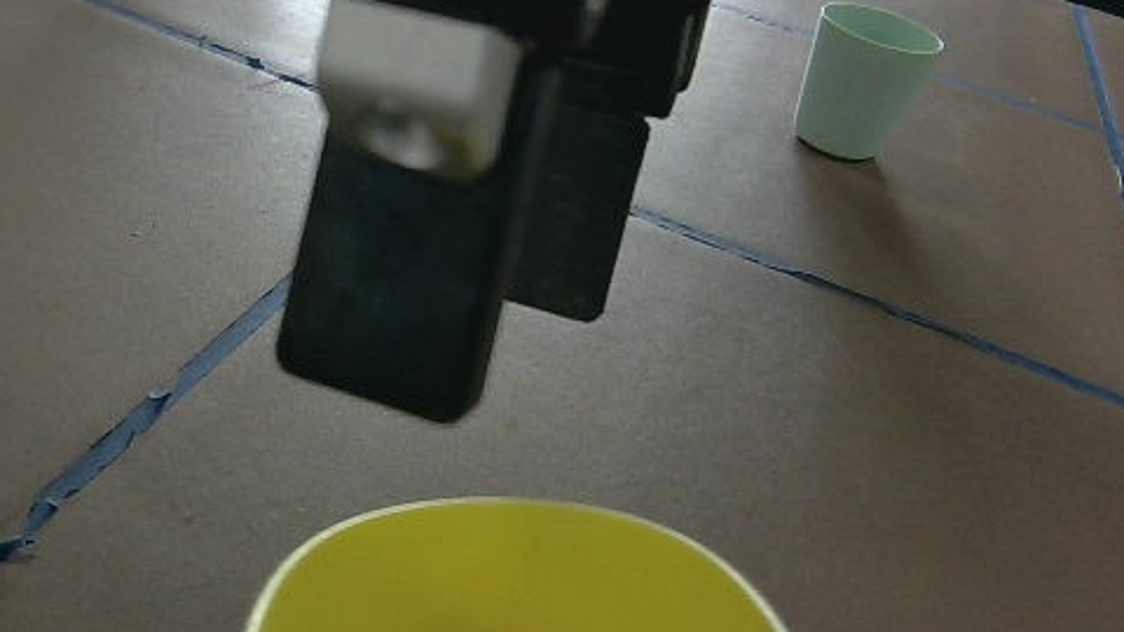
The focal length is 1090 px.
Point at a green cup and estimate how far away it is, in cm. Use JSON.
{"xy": [874, 57], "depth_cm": 66.3}
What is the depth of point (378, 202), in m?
0.138
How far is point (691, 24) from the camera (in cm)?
18.8
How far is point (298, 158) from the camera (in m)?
0.586
